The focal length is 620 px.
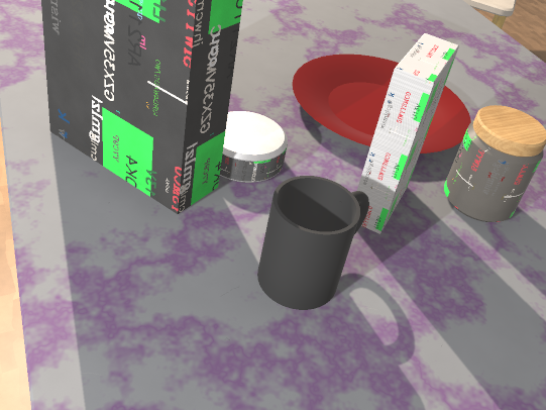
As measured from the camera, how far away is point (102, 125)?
1.907ft

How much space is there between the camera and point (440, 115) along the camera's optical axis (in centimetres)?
77.5

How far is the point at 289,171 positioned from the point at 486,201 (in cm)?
20.4

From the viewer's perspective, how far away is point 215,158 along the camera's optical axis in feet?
1.905

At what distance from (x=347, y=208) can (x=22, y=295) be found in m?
0.257

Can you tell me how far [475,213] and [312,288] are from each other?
22.6 centimetres

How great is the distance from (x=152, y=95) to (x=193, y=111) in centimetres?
3.8

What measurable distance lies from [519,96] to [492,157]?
0.339 metres

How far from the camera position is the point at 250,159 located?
60.4cm

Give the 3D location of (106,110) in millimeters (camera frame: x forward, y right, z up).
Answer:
(567, -149, 85)

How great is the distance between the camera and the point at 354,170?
67.2 cm

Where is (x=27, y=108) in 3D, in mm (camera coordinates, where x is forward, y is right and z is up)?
(664, -255, 101)

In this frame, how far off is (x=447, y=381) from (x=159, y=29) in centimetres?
34.9

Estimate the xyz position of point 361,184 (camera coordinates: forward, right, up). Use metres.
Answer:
(0.576, 0.083, 0.019)

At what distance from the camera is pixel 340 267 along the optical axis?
0.500 meters

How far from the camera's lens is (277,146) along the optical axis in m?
0.621

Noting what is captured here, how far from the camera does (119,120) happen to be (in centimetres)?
56.2

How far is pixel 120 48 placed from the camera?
516 mm
